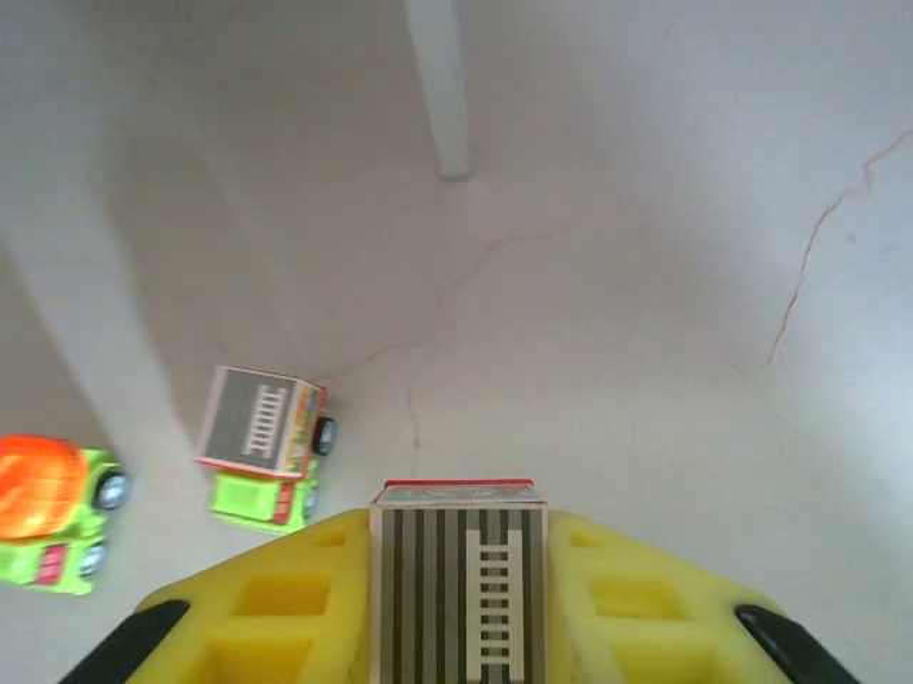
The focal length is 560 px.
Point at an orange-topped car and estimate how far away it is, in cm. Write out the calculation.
Pixel: (59, 485)
Opposite edges: (44, 587), (68, 442)
Span in the image = √((68 - 44)² + (587 - 442)²) = 147 px
True span ≈ 4.4 cm
Distance = focal length · true span / span in the image = 560 · 4.4 / 147 = 16.8 cm
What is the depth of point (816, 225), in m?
0.200
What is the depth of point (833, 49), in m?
0.217
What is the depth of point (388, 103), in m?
0.227
